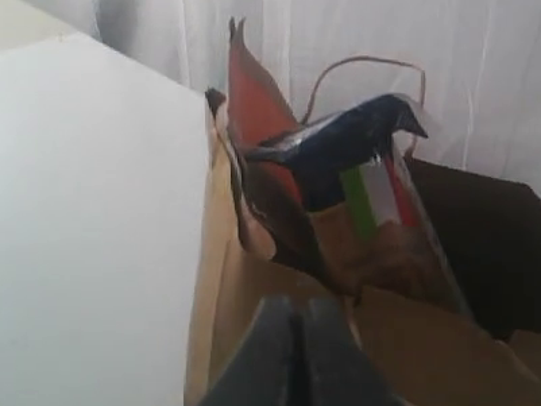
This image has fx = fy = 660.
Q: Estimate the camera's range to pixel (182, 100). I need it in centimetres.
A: approximately 102.5cm
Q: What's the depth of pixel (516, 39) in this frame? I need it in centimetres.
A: approximately 73.3cm
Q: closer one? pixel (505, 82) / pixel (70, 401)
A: pixel (70, 401)
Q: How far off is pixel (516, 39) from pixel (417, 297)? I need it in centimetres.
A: approximately 51.6cm
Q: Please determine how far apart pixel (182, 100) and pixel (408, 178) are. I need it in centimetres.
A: approximately 75.5cm
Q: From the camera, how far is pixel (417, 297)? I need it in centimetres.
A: approximately 31.7cm
